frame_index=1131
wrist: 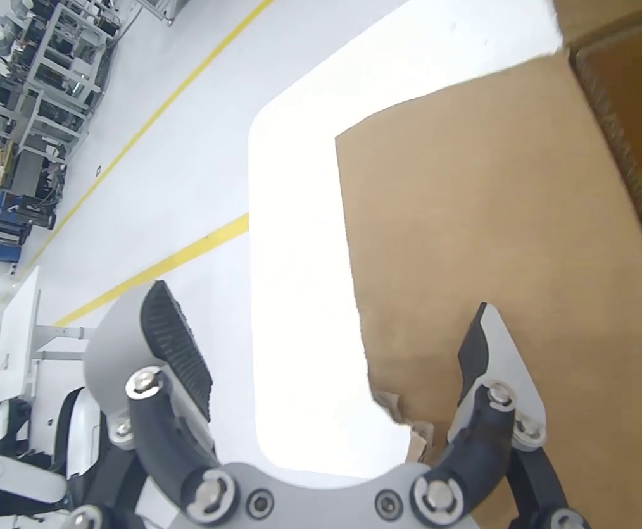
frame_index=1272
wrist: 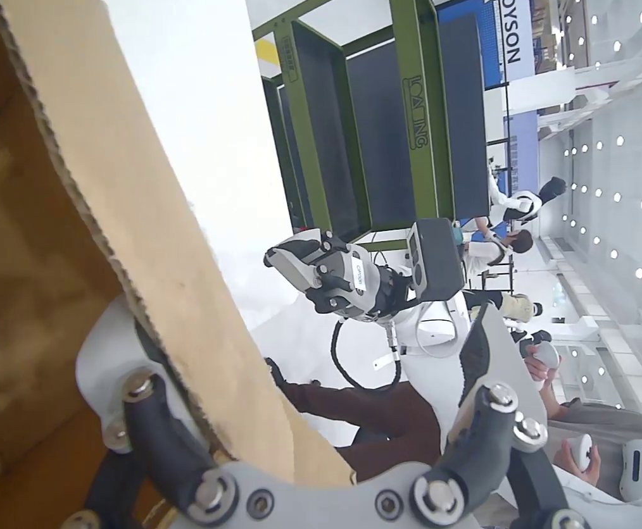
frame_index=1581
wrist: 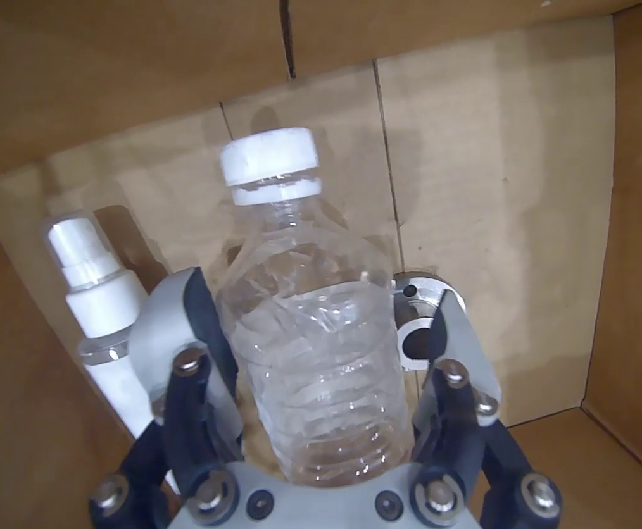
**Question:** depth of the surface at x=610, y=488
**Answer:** The surface at x=610, y=488 sits about 143 mm away.

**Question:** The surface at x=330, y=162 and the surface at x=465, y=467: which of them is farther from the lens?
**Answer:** The surface at x=330, y=162 is more distant.

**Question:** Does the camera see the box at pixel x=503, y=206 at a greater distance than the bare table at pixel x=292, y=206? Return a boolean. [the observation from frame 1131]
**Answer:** False

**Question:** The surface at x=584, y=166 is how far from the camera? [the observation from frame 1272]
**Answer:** The surface at x=584, y=166 sits about 5007 mm away.

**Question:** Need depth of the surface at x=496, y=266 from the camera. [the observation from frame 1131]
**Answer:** Around 128 mm.

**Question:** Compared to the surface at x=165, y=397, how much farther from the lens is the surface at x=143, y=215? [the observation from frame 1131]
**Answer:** 2270 mm more distance.

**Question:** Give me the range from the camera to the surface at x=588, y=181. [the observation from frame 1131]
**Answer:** Around 121 mm.

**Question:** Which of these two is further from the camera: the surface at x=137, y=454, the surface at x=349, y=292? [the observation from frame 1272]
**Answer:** The surface at x=349, y=292 is the more distant one.

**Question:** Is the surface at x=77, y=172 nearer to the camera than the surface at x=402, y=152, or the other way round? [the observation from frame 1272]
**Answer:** The surface at x=77, y=172 is nearer the lens.

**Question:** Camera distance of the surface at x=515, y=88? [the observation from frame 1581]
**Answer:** Looks like 130 mm.

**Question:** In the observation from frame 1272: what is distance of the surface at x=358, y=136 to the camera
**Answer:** Estimated at 1154 mm.

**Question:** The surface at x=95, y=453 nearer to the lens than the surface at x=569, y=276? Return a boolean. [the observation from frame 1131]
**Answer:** False

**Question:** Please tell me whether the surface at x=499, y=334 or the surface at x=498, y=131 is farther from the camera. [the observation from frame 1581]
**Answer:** It would be the surface at x=499, y=334.

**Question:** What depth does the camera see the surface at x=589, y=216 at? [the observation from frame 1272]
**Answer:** 5112 mm or so.

